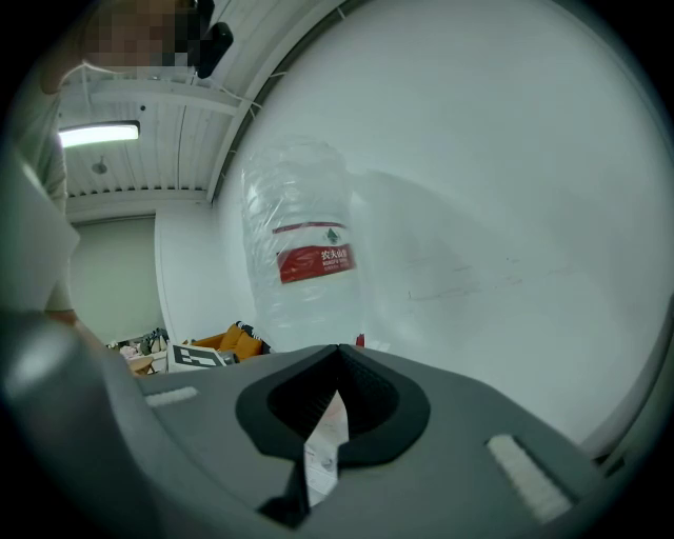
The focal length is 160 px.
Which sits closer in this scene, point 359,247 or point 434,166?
point 434,166

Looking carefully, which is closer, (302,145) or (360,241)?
(302,145)

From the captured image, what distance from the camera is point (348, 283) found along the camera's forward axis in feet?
0.999

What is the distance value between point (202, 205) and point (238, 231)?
1670mm

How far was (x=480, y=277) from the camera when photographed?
1.005 feet

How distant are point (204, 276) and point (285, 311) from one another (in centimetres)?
274.2

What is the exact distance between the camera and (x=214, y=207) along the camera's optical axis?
230.7 centimetres

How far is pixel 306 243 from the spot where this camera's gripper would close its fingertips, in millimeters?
191

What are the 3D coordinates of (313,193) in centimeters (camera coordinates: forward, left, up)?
(28.2, 4.8, 13.9)

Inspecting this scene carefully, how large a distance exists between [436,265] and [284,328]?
15.28 inches

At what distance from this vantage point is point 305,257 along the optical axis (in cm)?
26.4

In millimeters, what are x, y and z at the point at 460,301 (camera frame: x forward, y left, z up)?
(343, -313, -90)

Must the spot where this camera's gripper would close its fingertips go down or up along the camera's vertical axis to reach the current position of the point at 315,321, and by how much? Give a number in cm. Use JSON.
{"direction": "down", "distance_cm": 4.5}

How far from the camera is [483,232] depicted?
0.291m

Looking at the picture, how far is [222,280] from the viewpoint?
2.279 m

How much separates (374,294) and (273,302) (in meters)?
0.339

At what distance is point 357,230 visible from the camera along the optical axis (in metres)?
0.526

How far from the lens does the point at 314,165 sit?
286 mm

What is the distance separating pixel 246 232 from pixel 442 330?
0.546 meters

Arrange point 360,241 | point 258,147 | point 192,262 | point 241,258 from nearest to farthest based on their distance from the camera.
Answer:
point 360,241 < point 258,147 < point 241,258 < point 192,262

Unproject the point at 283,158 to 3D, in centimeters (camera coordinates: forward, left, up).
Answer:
(26.8, 10.8, 21.4)

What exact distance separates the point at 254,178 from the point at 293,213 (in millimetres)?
121

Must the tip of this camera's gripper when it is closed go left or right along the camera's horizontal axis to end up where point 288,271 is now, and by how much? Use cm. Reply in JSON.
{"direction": "left", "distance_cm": 7.8}

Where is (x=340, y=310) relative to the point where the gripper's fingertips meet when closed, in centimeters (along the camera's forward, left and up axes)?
(18.2, -1.1, -2.8)

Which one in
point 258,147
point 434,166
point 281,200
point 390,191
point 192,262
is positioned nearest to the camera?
point 281,200

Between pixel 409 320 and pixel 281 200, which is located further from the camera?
pixel 409 320

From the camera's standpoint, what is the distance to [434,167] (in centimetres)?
34.1
